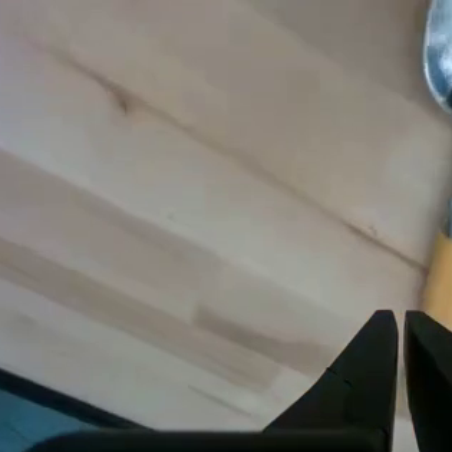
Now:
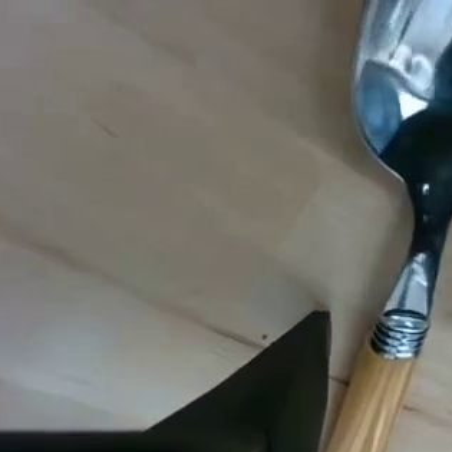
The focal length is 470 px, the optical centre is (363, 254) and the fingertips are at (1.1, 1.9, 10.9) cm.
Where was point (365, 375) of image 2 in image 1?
[440, 257]
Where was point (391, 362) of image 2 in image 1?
out of view
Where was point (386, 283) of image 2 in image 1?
[451, 191]
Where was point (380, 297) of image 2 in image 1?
[449, 206]
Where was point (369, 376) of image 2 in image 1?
[443, 258]
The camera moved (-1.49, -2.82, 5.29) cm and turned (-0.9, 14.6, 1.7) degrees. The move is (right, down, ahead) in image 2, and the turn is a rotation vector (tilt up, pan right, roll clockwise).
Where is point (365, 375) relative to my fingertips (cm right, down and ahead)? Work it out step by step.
Match in image 1: (440, 257)
Lens distortion: small
With the camera's turn undone = (440, 257) rotated by (0.9, -14.6, -1.7) degrees = (319, 249)
Parallax in y = 249 − 375 = -126 px
Pixels from centre = 249 − 254 = -5 px
Depth = (focal length × move down − pixels from centre × move ahead) ÷ parallax = (470 × (-2.82) − (-5) × 5.29) ÷ (-126) = (-1325.4 − (-26.45)) ÷ (-126) = -1298.95 ÷ (-126) = 10.3 cm
Right of the camera = (x − centre x) × depth ÷ focal length = (365 − 363) × 10.3 ÷ 470 = 0.0 cm
Down from the camera = (y − centre y) × depth ÷ focal length = (375 − 254) × 10.3 ÷ 470 = 2.7 cm
From the fingertips = (right, down, depth) − fingertips = (0.0, 2.7, 10.3) − (1.1, 1.9, 10.9) = (-1.1, 0.8, -0.6) cm
If I closed now, would that point be between the fingertips? yes
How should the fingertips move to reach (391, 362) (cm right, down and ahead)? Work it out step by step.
Match in image 1: out of view, so can't triangulate
Depth by eye ≈ 10.4 cm
Right of the camera = (x − centre x) × depth ÷ focal length = (391 − 363) × 10.4 ÷ 470 = 0.6 cm
Down from the camera = (y − centre y) × depth ÷ focal length = (362 − 254) × 10.4 ÷ 470 = 2.4 cm
From the fingertips = (right, down, depth) − fingertips = (0.6, 2.4, 10.4) − (1.1, 1.9, 10.9) = (-0.5, 0.5, -0.5) cm
If I closed now, would that point be between the fingertips? yes
